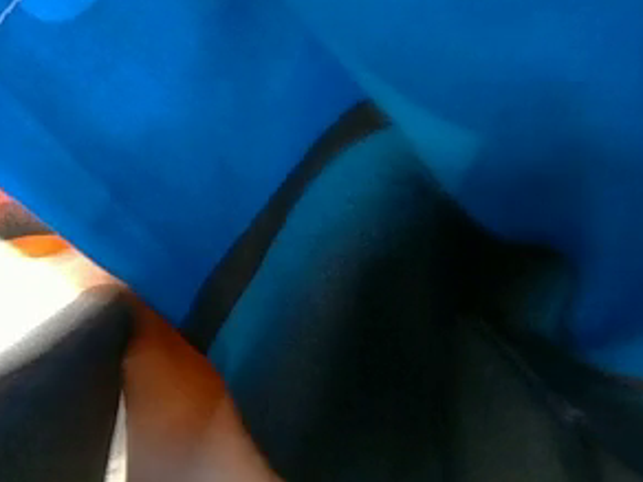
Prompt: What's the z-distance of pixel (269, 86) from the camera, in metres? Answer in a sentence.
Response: Pixel (269, 86) lies at roughly 0.135 metres from the camera.

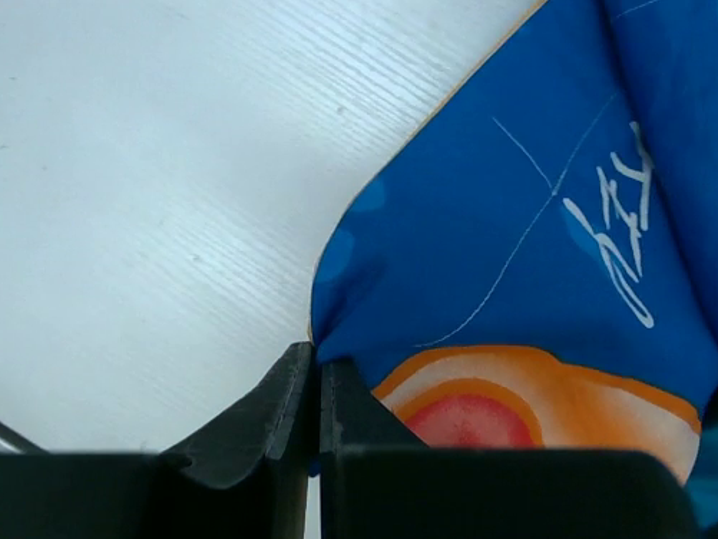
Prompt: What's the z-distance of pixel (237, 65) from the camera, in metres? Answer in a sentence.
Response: Pixel (237, 65) lies at roughly 0.265 metres from the camera.

